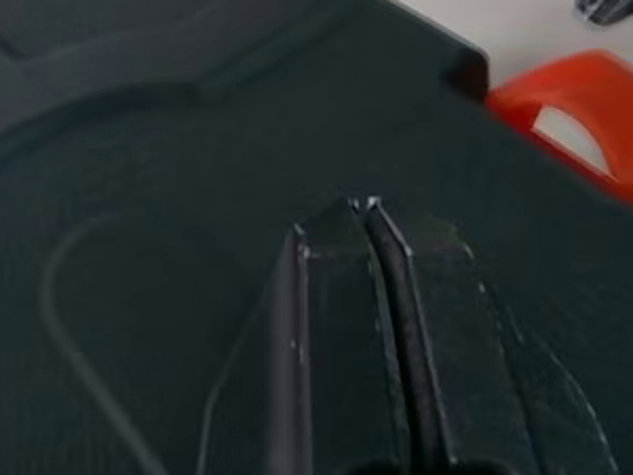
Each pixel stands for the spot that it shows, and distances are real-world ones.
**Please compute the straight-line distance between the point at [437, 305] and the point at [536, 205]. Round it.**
0.05 m

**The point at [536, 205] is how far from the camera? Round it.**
0.12 m

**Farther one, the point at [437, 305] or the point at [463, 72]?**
The point at [463, 72]

